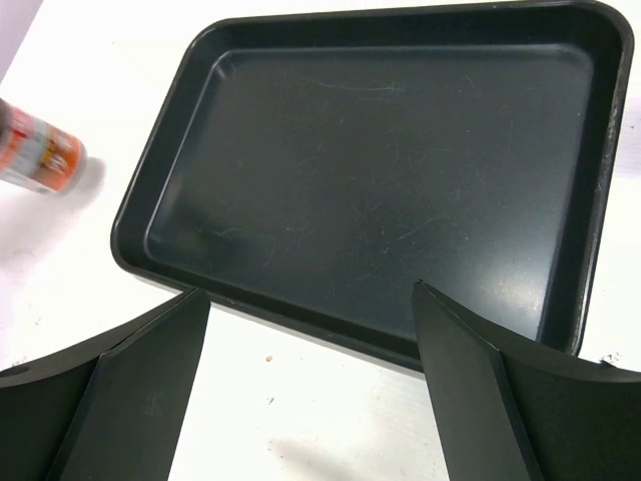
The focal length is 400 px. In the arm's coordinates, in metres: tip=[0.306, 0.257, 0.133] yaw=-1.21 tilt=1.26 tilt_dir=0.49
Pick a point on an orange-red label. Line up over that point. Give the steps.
Orange-red label: pixel (35, 150)
Spot straight below the gripper: (382, 333)
Error right in the picture ≈ -0.269 m
Error up in the picture ≈ 0.158 m
Picture right, in the arm's axes = (cos(yaw), sin(yaw)) = (cos(-1.21), sin(-1.21)) = (0.353, -0.936)
Picture up, in the arm's axes = (-sin(yaw), cos(yaw)) = (0.936, 0.353)
Move = error right * picture right + error up * picture up = -0.269 * (0.353, -0.936) + 0.158 * (0.936, 0.353) = (0.053, 0.308) m
Target = tip + move = (0.306, 0.257) + (0.053, 0.308) = (0.359, 0.565) m
Length of the move = sqrt(0.053^2 + 0.308^2) = 0.313 m
Lined up before the move (within 0.02 m)? 0.313 >= 0.02, so no
